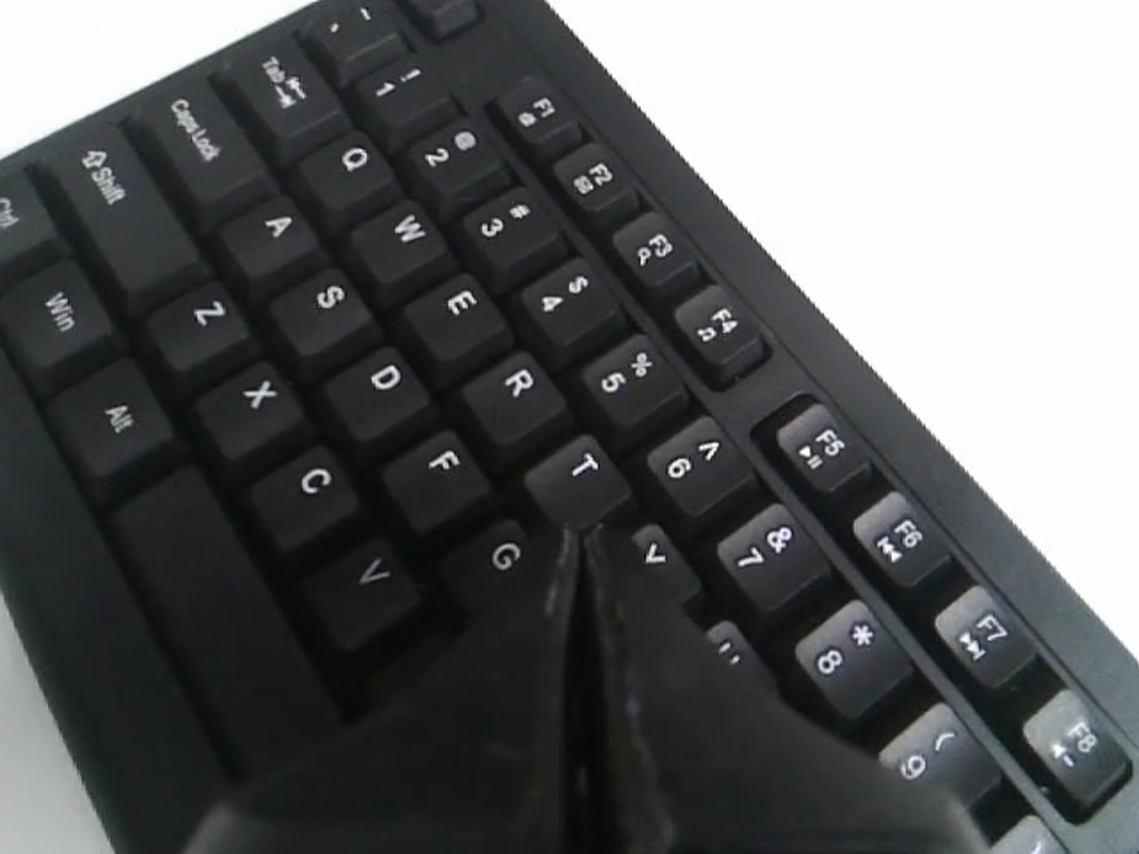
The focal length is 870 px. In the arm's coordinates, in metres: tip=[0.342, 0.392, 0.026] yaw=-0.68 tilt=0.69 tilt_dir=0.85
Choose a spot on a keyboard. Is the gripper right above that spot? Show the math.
Keyboard: at (369, 301)
Spot straight below the gripper: (570, 647)
Error right in the picture ~ -0.037 m
Error up in the picture ~ 0.060 m
Picture right, in the arm's axes = (cos(yaw), sin(yaw)) = (cos(-0.68), sin(-0.68)) = (0.778, -0.629)
Picture up, in the arm's axes = (-sin(yaw), cos(yaw)) = (0.629, 0.778)
Move = error right * picture right + error up * picture up = -0.037 * (0.778, -0.629) + 0.060 * (0.629, 0.778) = (0.009, 0.070) m
New position = tip + move = (0.342, 0.392) + (0.009, 0.070) = (0.351, 0.462) m
Distance to move = sqrt(0.009**2 + 0.070**2) = 0.071 m
Lined up (within 0.02 m)? 0.071 >= 0.02, so no
